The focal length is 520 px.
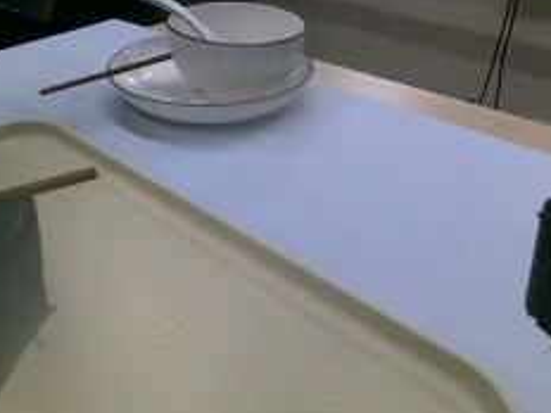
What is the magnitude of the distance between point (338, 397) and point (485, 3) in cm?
122.3

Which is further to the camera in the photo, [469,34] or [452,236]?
[469,34]

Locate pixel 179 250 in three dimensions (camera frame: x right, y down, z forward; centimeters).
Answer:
(-5.5, 2.5, 29.0)

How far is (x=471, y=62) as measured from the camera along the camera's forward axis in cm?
129.1

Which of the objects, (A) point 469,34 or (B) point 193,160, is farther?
(A) point 469,34

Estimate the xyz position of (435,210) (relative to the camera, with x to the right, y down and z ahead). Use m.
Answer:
(0.101, 0.002, 0.338)

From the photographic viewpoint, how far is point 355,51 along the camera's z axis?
1457 millimetres

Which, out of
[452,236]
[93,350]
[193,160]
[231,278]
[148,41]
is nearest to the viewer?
[93,350]

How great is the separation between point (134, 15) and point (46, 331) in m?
0.876

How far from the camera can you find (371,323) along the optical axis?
0.249m

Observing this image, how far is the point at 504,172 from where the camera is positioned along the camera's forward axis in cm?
38.0

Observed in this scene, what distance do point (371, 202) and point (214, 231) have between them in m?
0.108

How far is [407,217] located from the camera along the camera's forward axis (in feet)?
1.084

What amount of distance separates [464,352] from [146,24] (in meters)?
0.958

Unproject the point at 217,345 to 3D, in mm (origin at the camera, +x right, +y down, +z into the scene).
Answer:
(-27, 64, 240)

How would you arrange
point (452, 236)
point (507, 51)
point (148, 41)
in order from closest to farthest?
point (452, 236), point (148, 41), point (507, 51)

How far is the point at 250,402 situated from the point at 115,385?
5.8 cm

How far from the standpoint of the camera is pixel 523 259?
0.994 feet

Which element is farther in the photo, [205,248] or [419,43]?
[419,43]

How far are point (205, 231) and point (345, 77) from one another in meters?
0.316

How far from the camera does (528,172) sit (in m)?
0.381

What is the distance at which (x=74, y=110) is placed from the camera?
433mm

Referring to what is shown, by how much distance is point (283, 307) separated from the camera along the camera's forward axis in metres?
0.260
